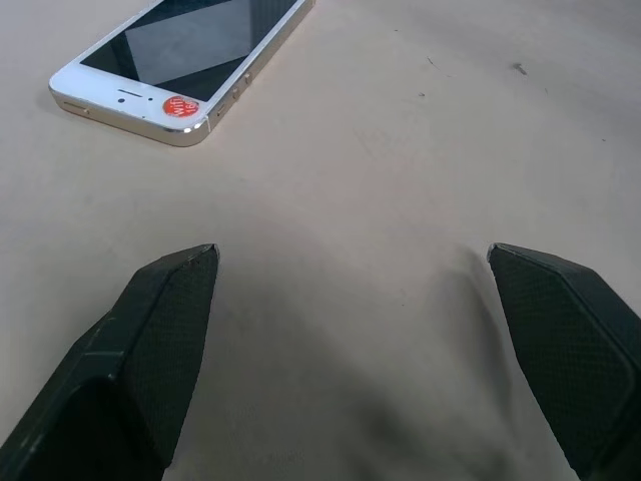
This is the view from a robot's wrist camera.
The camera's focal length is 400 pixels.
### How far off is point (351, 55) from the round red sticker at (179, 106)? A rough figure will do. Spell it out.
Eighty-one millimetres.

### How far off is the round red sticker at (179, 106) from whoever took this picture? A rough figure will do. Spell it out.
One hundred twenty-six millimetres.

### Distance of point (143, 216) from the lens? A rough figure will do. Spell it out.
One hundred twelve millimetres.

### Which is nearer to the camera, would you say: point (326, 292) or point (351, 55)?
Point (326, 292).

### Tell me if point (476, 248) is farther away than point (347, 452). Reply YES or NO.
YES.

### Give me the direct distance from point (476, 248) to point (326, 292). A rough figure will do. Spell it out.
Forty-six millimetres.

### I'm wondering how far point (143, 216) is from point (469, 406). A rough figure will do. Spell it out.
Ninety-eight millimetres.

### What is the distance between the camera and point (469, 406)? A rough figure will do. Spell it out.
Eighty-nine millimetres.

